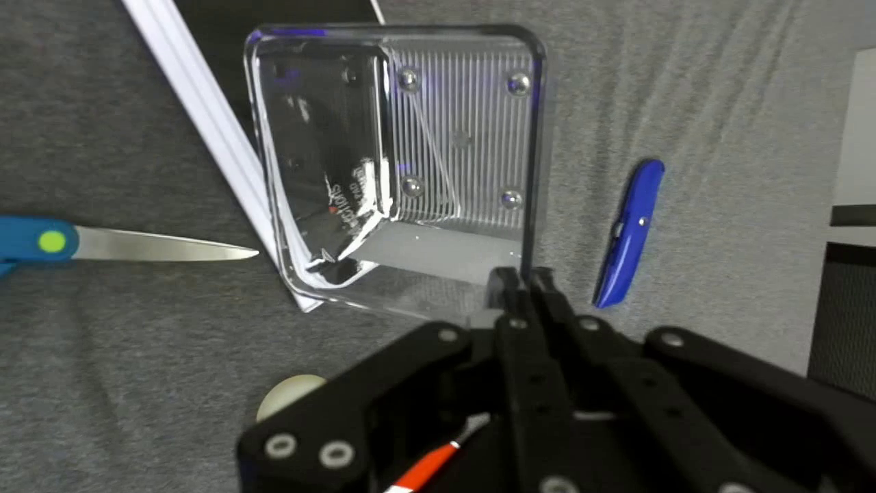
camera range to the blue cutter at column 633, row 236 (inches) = 18
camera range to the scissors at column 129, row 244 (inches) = 10
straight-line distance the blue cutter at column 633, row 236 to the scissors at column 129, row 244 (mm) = 382
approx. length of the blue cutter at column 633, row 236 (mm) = 141
